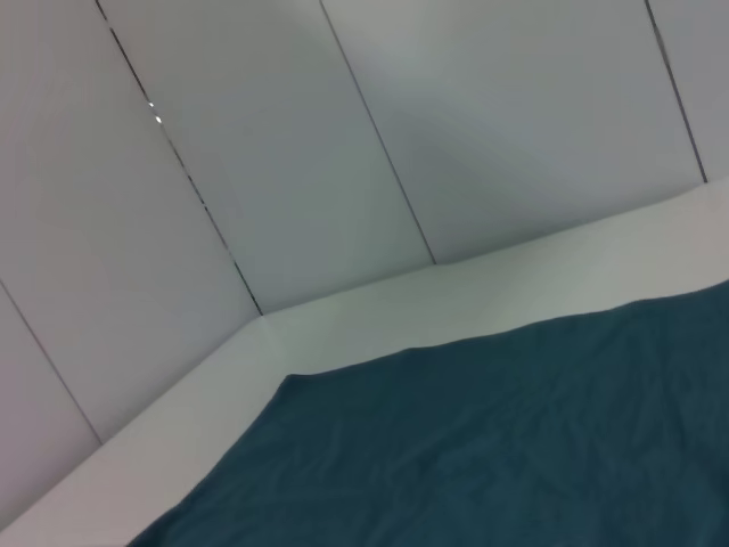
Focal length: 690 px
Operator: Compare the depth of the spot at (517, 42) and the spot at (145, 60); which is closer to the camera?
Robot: The spot at (517, 42).
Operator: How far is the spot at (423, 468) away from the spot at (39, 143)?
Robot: 30.7 in.
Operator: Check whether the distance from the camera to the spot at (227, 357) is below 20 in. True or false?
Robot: False.
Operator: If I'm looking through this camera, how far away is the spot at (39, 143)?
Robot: 39.7 in.
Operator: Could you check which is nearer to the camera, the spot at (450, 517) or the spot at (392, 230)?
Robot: The spot at (450, 517).
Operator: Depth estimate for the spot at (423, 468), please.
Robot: 21.3 in.
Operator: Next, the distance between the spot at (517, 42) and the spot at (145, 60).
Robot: 24.0 in.
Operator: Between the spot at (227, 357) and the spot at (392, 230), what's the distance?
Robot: 13.1 in.
